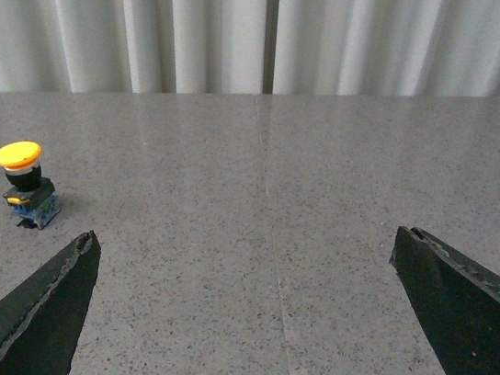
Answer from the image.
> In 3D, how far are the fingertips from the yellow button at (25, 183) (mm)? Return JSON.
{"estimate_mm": 277}
